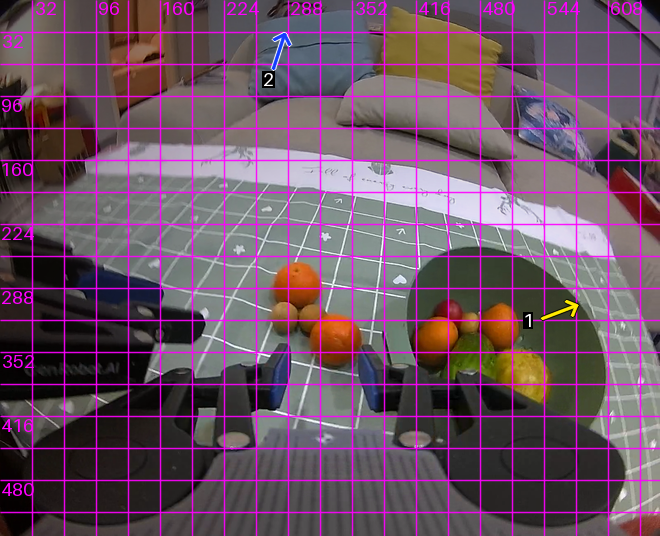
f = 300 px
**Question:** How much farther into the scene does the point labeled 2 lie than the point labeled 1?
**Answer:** 64.8 centimetres

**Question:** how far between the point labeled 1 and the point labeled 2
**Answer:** 119.7 centimetres

